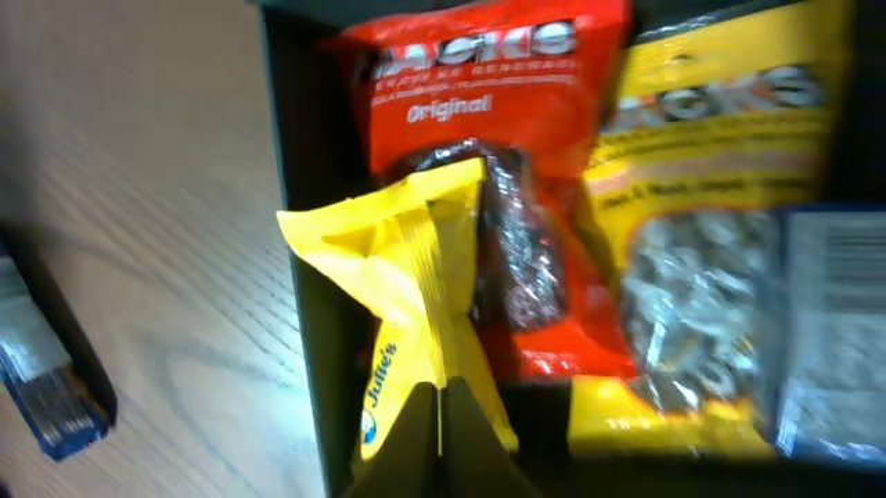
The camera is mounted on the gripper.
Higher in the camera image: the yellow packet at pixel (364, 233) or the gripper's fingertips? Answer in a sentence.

The yellow packet at pixel (364, 233) is higher in the camera image.

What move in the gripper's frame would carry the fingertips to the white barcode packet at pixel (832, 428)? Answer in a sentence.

Shift 11.8cm to the right, 3.4cm down and 2.8cm forward.

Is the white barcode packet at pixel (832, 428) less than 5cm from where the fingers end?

nope

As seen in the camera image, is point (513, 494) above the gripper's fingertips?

Nope.

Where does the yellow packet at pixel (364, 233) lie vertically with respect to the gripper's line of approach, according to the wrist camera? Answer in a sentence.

It's 1.6cm up.

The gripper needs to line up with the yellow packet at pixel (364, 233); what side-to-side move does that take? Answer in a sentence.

It comes to 2.4cm to the left.

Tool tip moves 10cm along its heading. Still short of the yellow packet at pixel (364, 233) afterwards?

nope

